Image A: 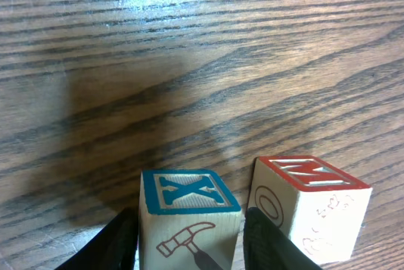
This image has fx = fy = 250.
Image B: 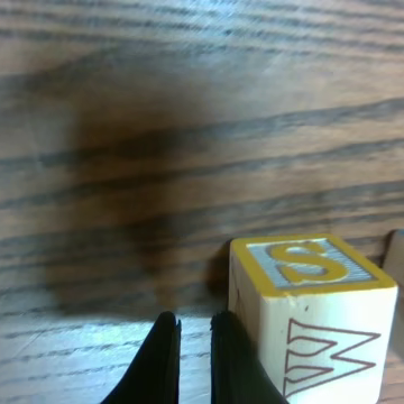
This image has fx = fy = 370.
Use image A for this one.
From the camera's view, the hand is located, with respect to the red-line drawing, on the left.
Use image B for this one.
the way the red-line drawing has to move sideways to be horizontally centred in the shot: left.
